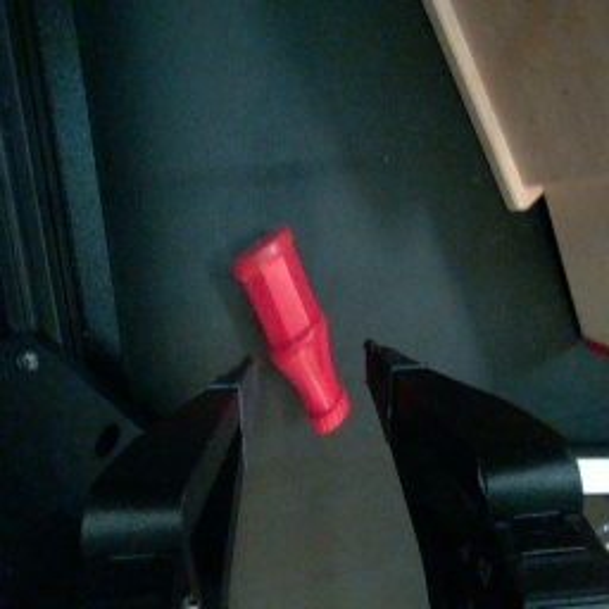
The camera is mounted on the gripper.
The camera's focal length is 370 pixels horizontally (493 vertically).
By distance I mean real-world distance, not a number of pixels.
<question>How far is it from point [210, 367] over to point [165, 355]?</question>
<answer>2.4 cm</answer>
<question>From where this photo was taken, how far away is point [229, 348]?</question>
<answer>19.9 cm</answer>
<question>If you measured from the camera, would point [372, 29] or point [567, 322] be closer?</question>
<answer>Point [372, 29]</answer>
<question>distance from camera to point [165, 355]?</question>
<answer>19.5 cm</answer>
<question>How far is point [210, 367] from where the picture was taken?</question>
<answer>19.9 cm</answer>
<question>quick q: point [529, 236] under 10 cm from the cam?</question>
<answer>No</answer>
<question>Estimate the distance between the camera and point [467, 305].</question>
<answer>21.4 cm</answer>
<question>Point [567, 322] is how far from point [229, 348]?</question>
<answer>20.0 cm</answer>
